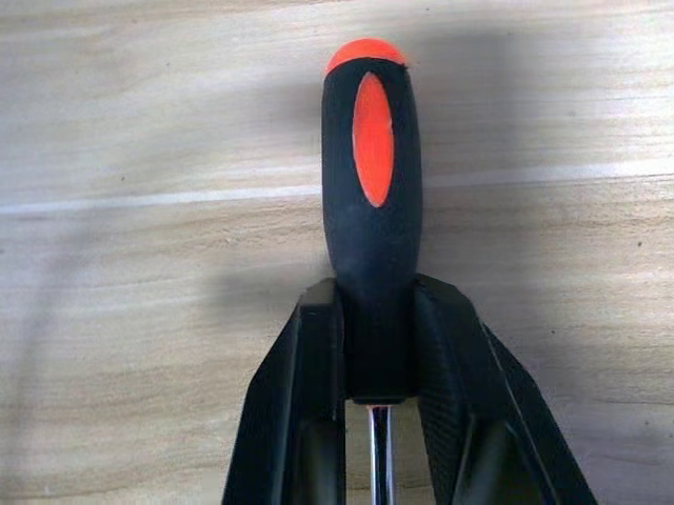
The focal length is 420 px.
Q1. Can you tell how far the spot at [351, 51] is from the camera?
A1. 9.8 cm

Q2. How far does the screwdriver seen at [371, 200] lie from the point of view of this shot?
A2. 8.8 cm

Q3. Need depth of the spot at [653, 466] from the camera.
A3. 9.0 cm

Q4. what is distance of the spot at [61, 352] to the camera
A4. 11.1 cm

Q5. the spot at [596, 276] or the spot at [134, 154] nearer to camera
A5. The spot at [596, 276]

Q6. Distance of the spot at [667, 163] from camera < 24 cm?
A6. Yes

